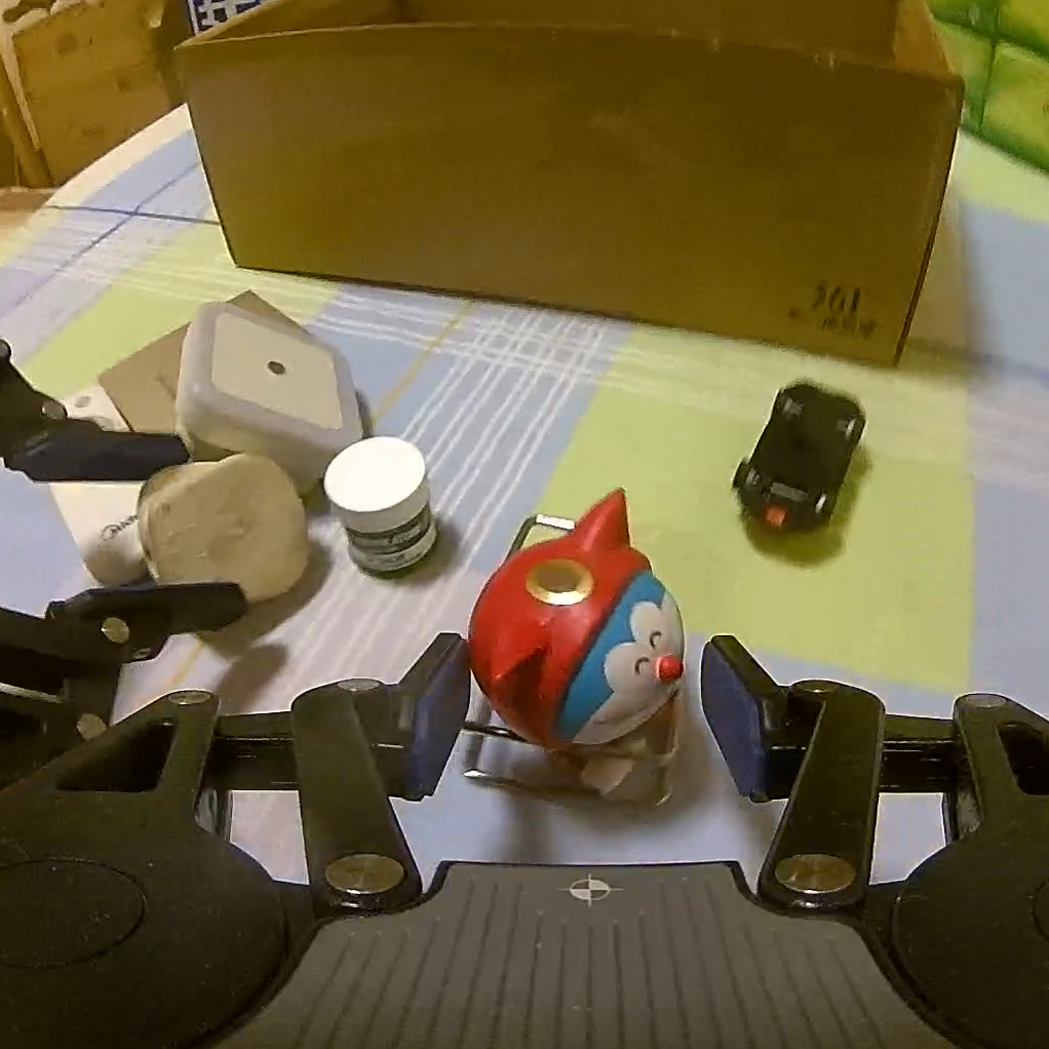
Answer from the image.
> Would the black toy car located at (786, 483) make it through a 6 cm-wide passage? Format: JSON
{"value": true}
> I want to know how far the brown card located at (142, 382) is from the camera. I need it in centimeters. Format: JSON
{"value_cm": 29.3}
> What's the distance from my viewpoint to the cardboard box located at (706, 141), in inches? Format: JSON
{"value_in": 10.0}
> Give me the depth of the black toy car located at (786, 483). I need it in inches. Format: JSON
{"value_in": 9.2}
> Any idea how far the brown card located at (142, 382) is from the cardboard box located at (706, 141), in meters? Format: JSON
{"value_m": 0.252}
